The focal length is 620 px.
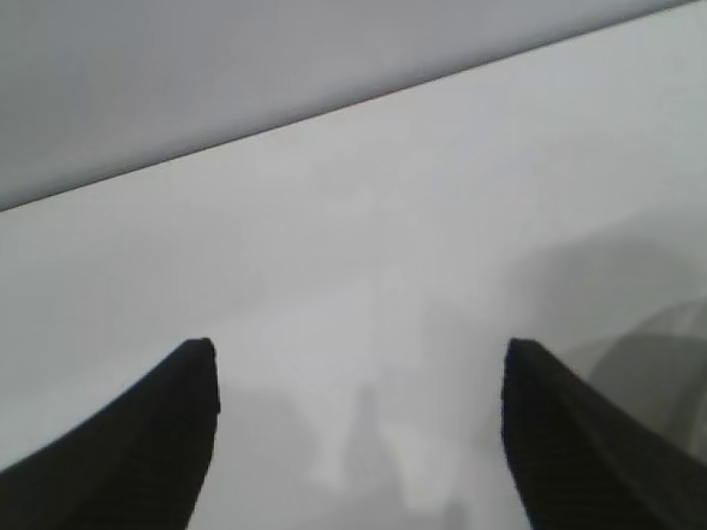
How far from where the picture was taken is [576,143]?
34.5 centimetres

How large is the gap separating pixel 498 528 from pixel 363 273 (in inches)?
5.14

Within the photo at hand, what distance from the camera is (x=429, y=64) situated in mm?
363

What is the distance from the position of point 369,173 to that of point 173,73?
10.9 centimetres

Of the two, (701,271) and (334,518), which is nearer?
(334,518)

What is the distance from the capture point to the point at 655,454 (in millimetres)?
82

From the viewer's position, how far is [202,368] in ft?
0.361

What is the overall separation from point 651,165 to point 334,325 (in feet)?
0.650

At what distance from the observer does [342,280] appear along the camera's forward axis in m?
0.310

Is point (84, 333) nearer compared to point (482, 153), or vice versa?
point (84, 333)

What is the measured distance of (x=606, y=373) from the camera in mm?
303

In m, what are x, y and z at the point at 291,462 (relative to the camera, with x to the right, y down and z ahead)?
(-0.028, 0.088, 0.282)

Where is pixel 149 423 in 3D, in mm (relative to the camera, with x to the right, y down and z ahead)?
(-29, 22, 89)

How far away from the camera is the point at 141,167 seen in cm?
33.1

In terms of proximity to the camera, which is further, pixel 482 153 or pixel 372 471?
pixel 482 153

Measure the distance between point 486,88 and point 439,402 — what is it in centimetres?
18.1

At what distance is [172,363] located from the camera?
0.107 meters

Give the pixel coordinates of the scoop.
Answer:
(679,380)
